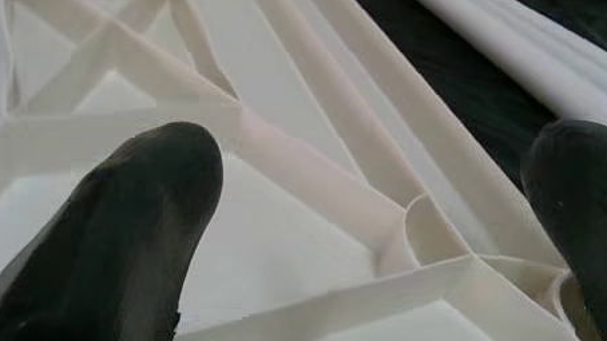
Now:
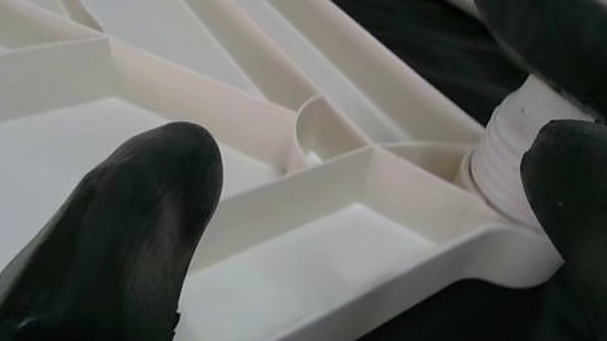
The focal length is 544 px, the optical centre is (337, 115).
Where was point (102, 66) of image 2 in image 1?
[229, 127]
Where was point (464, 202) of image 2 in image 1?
[553, 328]
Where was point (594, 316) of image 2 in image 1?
on the gripper
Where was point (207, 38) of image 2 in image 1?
[317, 108]
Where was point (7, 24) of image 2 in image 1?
[148, 70]
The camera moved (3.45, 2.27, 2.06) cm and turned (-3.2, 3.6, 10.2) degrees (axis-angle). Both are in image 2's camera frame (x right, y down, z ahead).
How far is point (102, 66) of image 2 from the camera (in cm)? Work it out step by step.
In image 1: (229, 127)
Lens distortion: small
With the camera's turn undone = (229, 127) rotated by (3.2, -3.6, -10.2) degrees = (194, 119)
Parallax in x = 194 - 102 = 92 px
Pixels from centre = 194 - 337 = -143 px
Depth = (focal length * move right - pixels from centre * move ahead) / parallax = (544 * 3.45 - (-143) * 2.06) / 92 = (1876.8 - (-294.58)) / 92 = 2171.38 / 92 = 23.6 cm
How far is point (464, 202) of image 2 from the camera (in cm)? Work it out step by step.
In image 1: (553, 328)
Lens distortion: small
With the camera's turn undone = (553, 328) rotated by (3.2, -3.6, -10.2) degrees = (541, 253)
Parallax in x = 541 - 464 = 77 px
Pixels from centre = 541 - 337 = 204 px
Depth = (focal length * move right - pixels from centre * move ahead) / parallax = (544 * 3.45 - 204 * 2.06) / 77 = (1876.8 - 420.24) / 77 = 1456.56 / 77 = 18.9 cm
